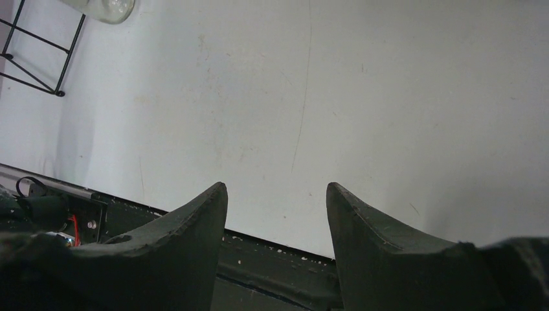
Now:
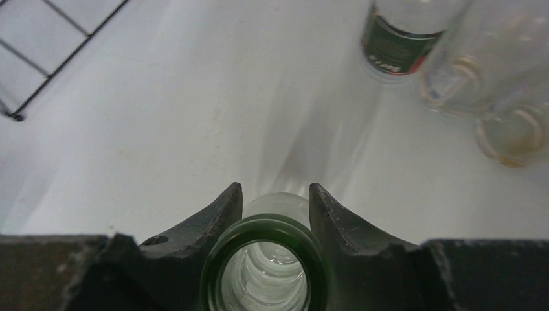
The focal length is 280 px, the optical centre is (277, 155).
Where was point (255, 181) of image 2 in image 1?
[246, 91]
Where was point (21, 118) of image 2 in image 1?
[62, 93]
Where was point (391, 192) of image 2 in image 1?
[381, 65]
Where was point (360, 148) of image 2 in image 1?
[341, 29]
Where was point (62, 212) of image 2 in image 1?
[107, 159]
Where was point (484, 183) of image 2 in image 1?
[492, 24]
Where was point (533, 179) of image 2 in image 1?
out of view
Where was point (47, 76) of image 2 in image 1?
[67, 52]
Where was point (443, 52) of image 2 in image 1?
out of view
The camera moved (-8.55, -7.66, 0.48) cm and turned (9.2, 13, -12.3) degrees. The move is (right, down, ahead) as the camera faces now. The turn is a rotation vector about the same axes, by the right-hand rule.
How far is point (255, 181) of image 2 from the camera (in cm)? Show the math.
In image 1: (246, 91)
Lens distortion: small
Without the rotation = (246, 91) rotated by (-9.2, -13, 12.3) degrees = (191, 123)
Shift in x = 191 - 255 = -64 px
Pixels from centre = 191 - 277 = -86 px
Depth = (focal length * move right - pixels from centre * move ahead) / shift = (280 * (-8.55) - (-86) * 0.48) / (-64) = (-2394 - (-41.28)) / (-64) = -2352.72 / (-64) = 36.8 cm
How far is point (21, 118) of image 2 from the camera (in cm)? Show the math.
In image 1: (62, 93)
Lens distortion: small
Without the rotation = (62, 93) rotated by (-9.2, -13, 12.3) degrees = (-31, 70)
Shift in x = -31 - 21 = -52 px
Pixels from centre = -31 - 277 = -308 px
Depth = (focal length * move right - pixels from centre * move ahead) / shift = (280 * (-8.55) - (-308) * 0.48) / (-52) = (-2394 - (-147.84)) / (-52) = -2246.16 / (-52) = 43.2 cm
